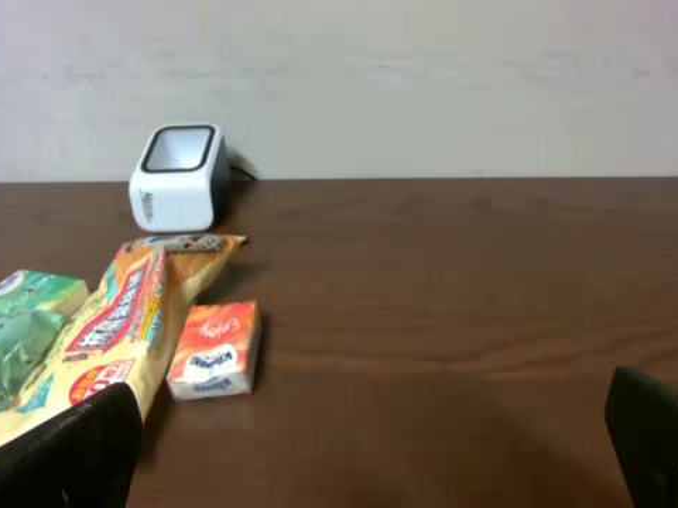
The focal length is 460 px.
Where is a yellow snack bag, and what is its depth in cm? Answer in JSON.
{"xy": [115, 345], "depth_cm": 29.8}
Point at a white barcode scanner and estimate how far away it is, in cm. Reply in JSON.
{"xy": [180, 177], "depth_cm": 48.1}
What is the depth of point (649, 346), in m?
0.328
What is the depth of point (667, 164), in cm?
58.1
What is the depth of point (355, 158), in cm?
60.4
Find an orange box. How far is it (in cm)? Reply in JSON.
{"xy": [212, 369], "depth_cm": 29.3}
